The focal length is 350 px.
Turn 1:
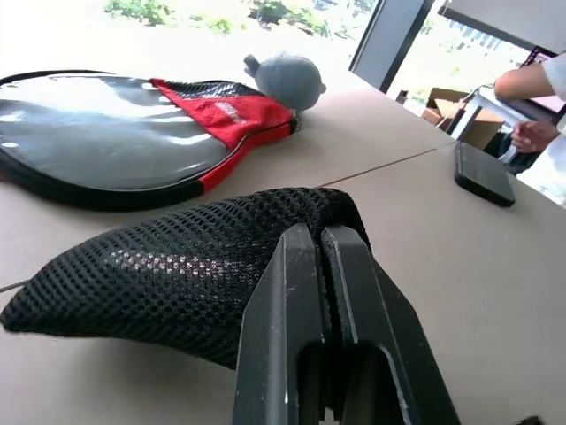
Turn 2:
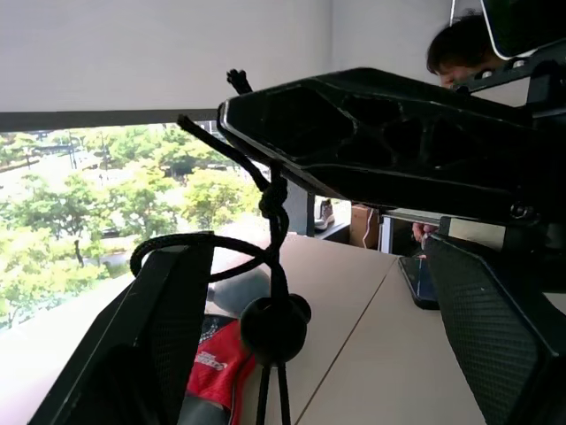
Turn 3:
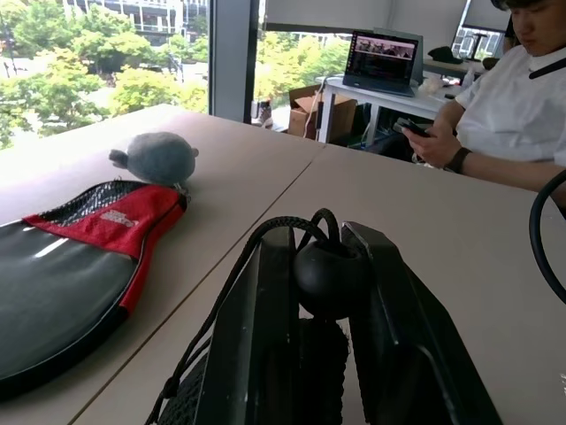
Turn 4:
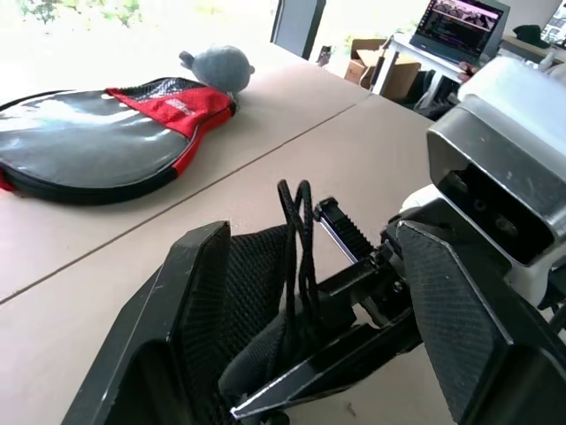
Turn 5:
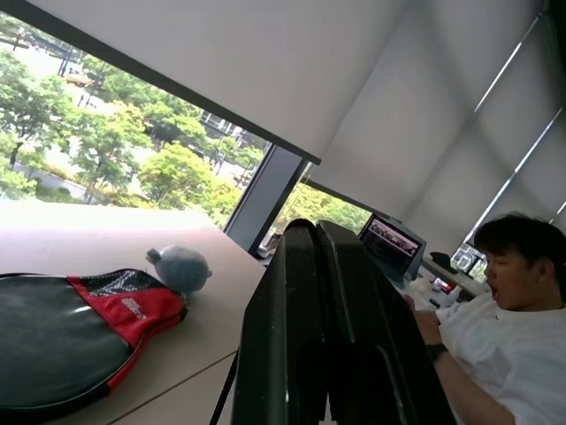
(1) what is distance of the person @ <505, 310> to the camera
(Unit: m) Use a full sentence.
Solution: The person @ <505, 310> lies at roughly 0.844 m from the camera.
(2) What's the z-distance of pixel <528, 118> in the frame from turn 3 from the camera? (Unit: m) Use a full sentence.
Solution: Pixel <528, 118> in the frame from turn 3 has a depth from the camera of 0.818 m.
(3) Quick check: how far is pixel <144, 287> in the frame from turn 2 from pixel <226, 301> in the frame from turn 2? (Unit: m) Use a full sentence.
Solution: Measured point to point, pixel <144, 287> in the frame from turn 2 and pixel <226, 301> in the frame from turn 2 are 0.389 m apart.
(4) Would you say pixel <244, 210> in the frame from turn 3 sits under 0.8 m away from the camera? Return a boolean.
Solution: True
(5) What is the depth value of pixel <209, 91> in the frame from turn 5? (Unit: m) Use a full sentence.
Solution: The range from the camera to pixel <209, 91> in the frame from turn 5 is 0.783 m.
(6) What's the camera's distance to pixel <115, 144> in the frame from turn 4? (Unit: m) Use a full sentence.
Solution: Looking through the camera, pixel <115, 144> in the frame from turn 4 is about 0.330 m away.
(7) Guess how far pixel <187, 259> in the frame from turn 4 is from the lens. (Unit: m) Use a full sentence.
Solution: The camera sees pixel <187, 259> in the frame from turn 4 at a depth of 0.075 m.
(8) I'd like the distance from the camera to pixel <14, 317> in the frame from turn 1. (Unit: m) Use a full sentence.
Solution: Pixel <14, 317> in the frame from turn 1 is at a depth of 0.129 m.
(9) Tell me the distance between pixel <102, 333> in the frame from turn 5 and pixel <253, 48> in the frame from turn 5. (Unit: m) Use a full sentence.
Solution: As the crow flies, pixel <102, 333> in the frame from turn 5 to pixel <253, 48> in the frame from turn 5 is 0.678 m.
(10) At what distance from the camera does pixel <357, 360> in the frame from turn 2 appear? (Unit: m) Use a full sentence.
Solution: The z-distance from the camera to pixel <357, 360> in the frame from turn 2 is 0.387 m.
